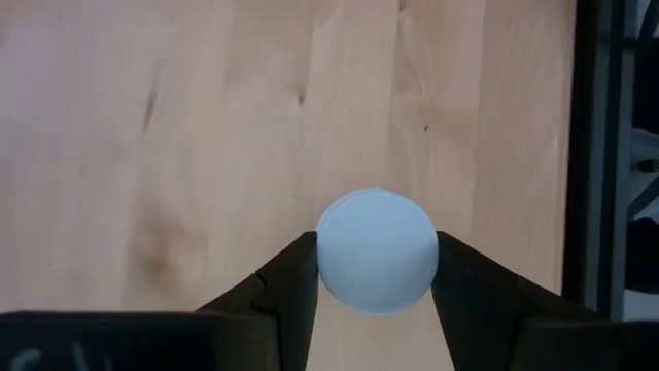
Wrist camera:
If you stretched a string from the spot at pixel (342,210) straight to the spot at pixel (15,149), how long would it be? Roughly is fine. roughly 218 millimetres
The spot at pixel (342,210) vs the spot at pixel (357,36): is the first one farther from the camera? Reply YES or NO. NO
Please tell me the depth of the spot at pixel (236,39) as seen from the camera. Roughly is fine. roughly 197 millimetres
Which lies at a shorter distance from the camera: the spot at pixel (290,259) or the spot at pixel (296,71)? the spot at pixel (290,259)
